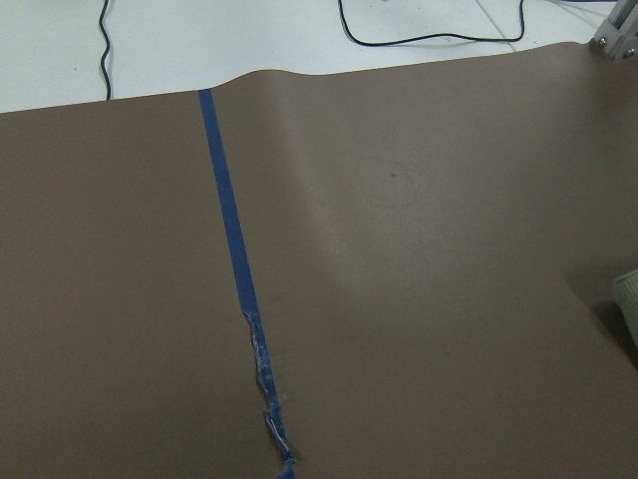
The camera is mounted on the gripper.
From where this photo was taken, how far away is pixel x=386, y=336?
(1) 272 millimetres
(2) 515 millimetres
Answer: 1
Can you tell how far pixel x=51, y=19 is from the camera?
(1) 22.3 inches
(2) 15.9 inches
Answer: 1
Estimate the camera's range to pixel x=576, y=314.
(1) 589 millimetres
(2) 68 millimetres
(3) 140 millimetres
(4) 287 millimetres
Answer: 4
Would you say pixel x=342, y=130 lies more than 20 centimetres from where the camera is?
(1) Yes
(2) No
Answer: 1
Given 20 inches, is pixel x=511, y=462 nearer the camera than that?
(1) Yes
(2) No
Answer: 1
